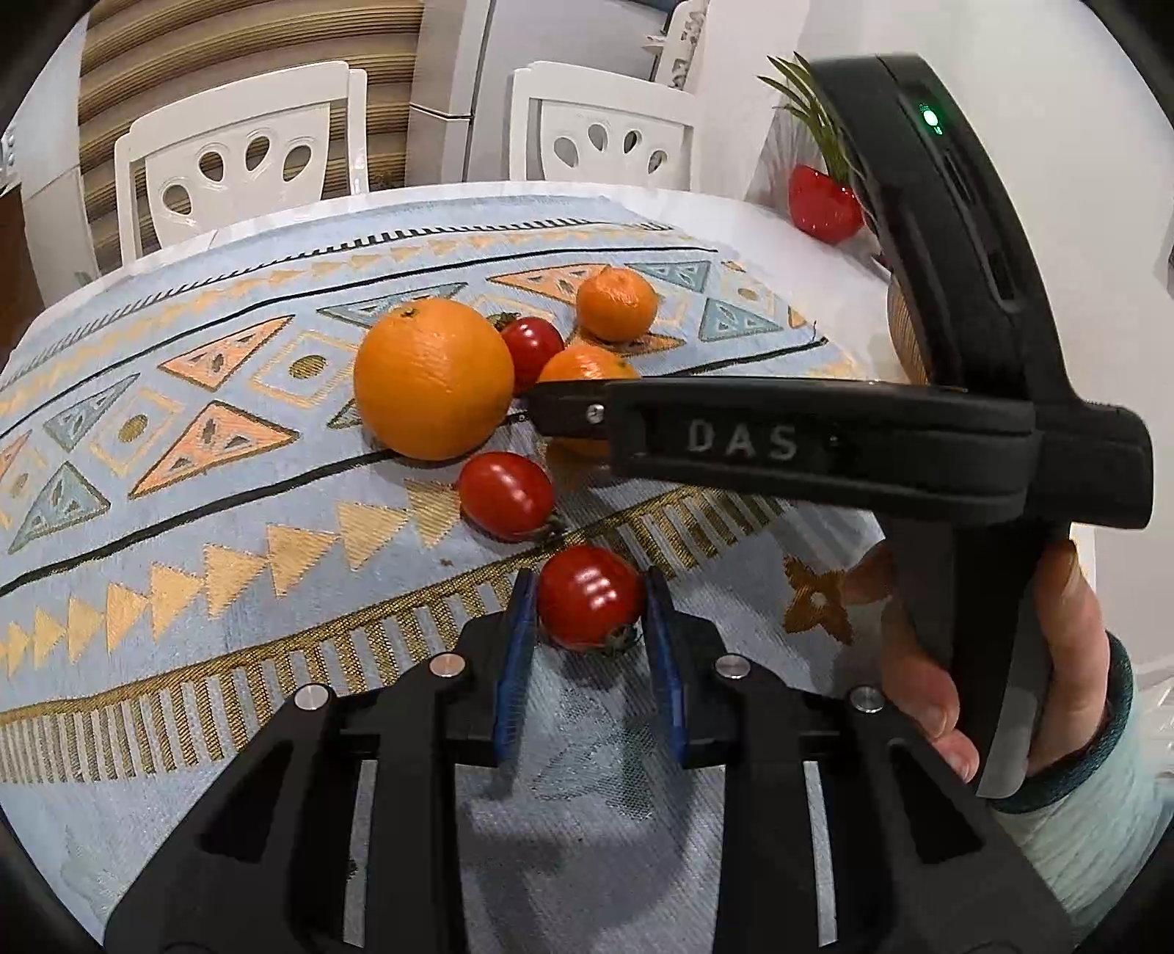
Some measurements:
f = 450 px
**Question:** Placing a thin print of this photo face down on a lightbox and looking down through the paper, which side would the red-potted plant appear on: left or right?
**Answer:** left

**Question:** If a photographer sorted just the small red tomato at [507, 494] and the red-potted plant into near and far layers, would the small red tomato at [507, 494] go in the background or the foreground?
**Answer:** the foreground

**Question:** Suppose the small red tomato at [507, 494] slid a tiny bit right within the picture. Would its on-screen distance from the red-potted plant grow?
**Answer:** no

**Question:** After exchanging the positions of the small red tomato at [507, 494] and the red-potted plant, would the camera see the red-potted plant as the more distant of the two?
**Answer:** no

**Question:** Starting a slow upward pan at the bottom of the picture, which would a viewer see before the other: the small red tomato at [507, 494] or the red-potted plant?
**Answer:** the small red tomato

**Question:** To crop the small red tomato at [507, 494] out of the photo while keeping the red-potted plant, which edge should you trim from: top or bottom?
**Answer:** bottom

